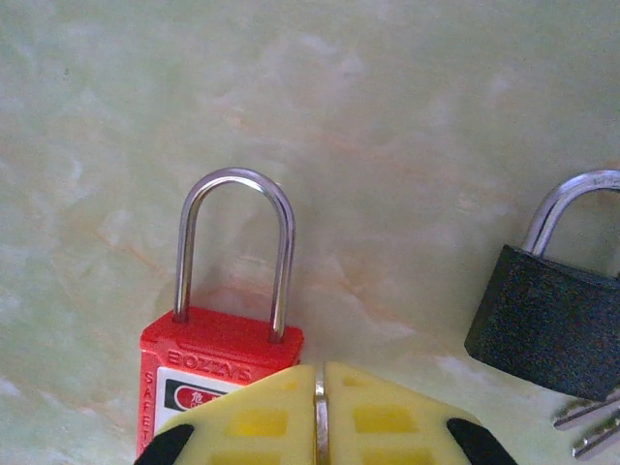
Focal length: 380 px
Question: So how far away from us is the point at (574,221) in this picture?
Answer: The point at (574,221) sits about 90 millimetres away.

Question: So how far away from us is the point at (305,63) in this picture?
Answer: The point at (305,63) sits about 95 millimetres away.

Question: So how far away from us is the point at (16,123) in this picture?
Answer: The point at (16,123) sits about 112 millimetres away.

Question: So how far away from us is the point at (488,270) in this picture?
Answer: The point at (488,270) sits about 96 millimetres away.

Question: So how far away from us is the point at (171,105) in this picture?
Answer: The point at (171,105) sits about 103 millimetres away.

